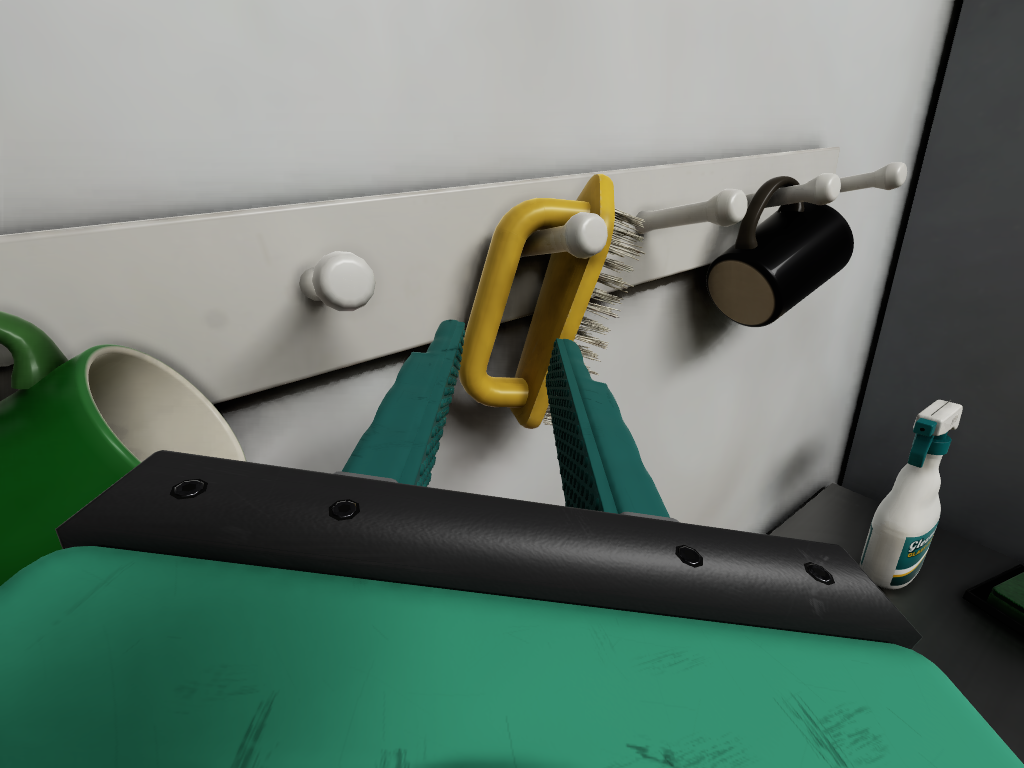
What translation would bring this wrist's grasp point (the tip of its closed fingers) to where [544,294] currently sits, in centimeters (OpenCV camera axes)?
(2.4, -4.6, 8.4)

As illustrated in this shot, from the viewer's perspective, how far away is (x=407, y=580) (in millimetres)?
62

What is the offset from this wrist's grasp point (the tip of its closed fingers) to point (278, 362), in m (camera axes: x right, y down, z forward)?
(-0.123, 0.003, 0.025)

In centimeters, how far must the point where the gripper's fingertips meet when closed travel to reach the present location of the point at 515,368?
13.8

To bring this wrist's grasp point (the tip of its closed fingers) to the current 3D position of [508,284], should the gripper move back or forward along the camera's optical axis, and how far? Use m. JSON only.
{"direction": "forward", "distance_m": 0.047}

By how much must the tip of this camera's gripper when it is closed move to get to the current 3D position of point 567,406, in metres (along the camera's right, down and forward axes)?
(0.022, 0.023, -0.055)

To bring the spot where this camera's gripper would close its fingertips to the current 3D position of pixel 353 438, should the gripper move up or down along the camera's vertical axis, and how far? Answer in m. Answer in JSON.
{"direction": "down", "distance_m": 0.051}

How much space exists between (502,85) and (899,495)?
0.685 meters

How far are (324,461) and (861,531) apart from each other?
831mm

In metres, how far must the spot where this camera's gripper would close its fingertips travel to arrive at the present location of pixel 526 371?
0.087

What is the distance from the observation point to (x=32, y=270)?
17.4cm

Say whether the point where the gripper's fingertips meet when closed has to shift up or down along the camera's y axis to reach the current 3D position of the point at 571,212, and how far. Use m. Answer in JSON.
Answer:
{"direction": "up", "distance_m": 0.084}

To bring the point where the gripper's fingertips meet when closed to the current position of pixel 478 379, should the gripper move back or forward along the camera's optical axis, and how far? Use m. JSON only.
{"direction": "forward", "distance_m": 0.062}

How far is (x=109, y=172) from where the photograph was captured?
0.192m

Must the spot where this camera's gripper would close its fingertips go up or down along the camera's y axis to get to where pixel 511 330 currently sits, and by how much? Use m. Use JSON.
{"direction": "up", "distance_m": 0.026}

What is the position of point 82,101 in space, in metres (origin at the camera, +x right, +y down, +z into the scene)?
(-0.181, -0.119, 0.182)

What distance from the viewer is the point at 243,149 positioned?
215mm

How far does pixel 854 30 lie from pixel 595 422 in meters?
0.607

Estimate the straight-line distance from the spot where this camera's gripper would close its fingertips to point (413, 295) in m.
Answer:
0.088

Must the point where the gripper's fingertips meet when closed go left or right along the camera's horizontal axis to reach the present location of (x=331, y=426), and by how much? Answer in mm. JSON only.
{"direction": "left", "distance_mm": 114}
